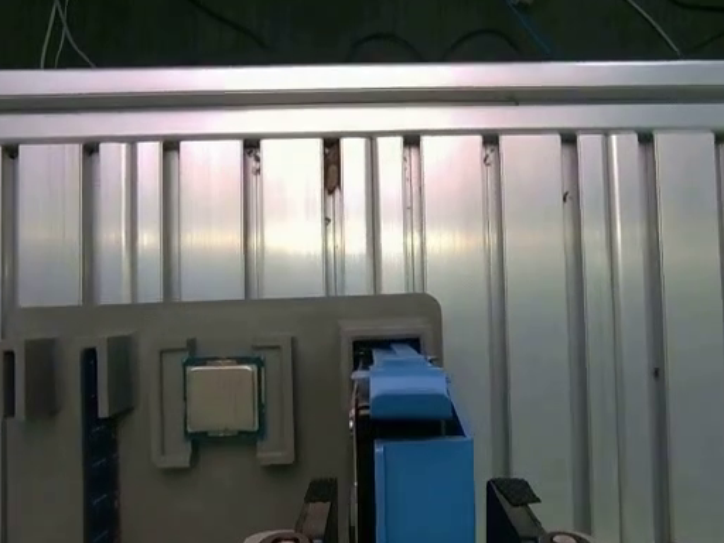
1. Quick one: depth of the surface at <85, 265>? (in centimeters) Leave out the unit.
28.1
2. Estimate the camera's range to the surface at <557, 514>. (in centimeters) Leave out the unit.
26.9
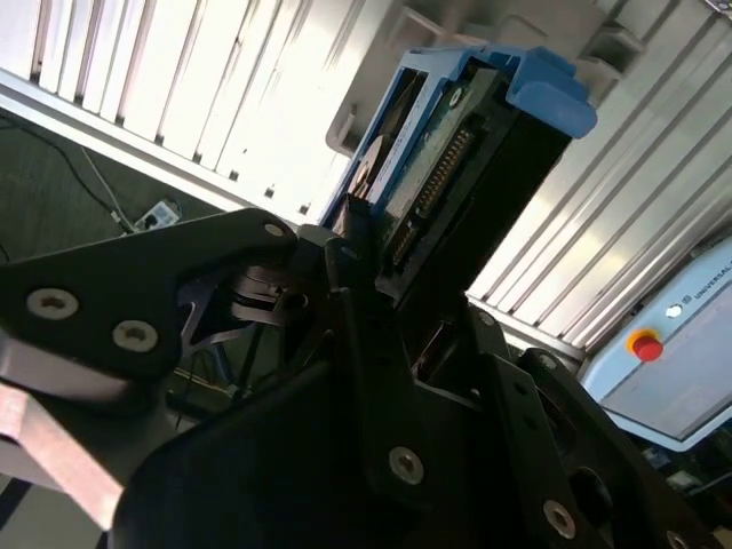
3. Quick one: depth of the surface at <237, 203>? (in centimeters) Leave out the unit.
49.1
4. Estimate the camera's range to the surface at <644, 24>. (in centimeters) Leave out the unit.
39.8
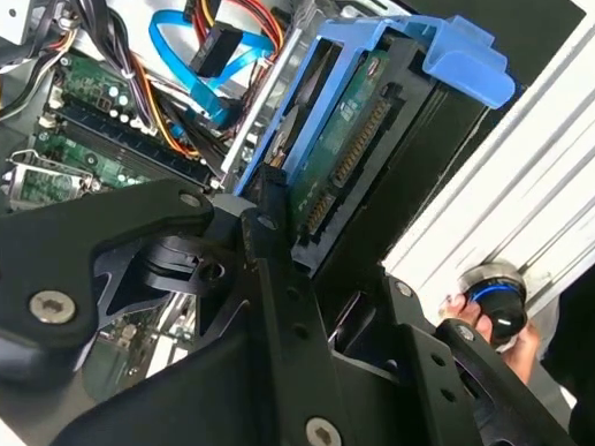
5. Quick one: depth of the surface at <67, 405>? (in centimeters) Leave out the unit.
6.3
6. Estimate the camera's range to the surface at <218, 214>. (in centimeters) Leave out the unit.
11.6
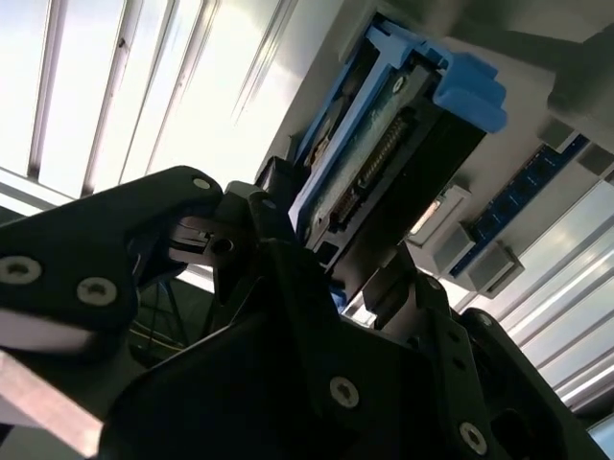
7. Quick one: depth of the surface at <237, 386>? (in centimeters) Leave out the unit.
6.5
8. Estimate the camera's range to the surface at <202, 307>. (in centimeters) Leave out the unit.
147.5
